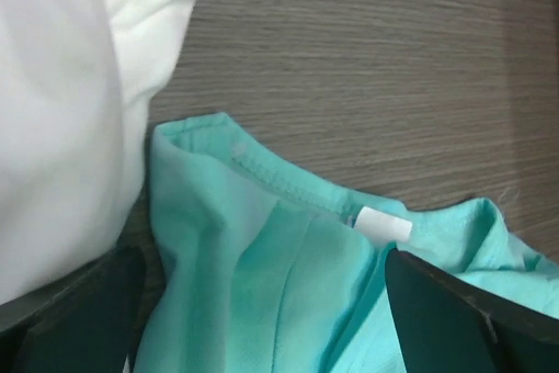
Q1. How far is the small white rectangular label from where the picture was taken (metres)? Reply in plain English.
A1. I'd say 0.200 meters.

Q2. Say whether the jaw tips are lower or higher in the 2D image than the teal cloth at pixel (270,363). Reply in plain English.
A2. In the 2D image, the jaw tips appear higher than the teal cloth at pixel (270,363).

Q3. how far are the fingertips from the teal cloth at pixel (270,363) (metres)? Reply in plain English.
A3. The fingertips are 0.040 meters from the teal cloth.

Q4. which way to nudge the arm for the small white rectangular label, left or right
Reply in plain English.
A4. It's right for the small white rectangular label.

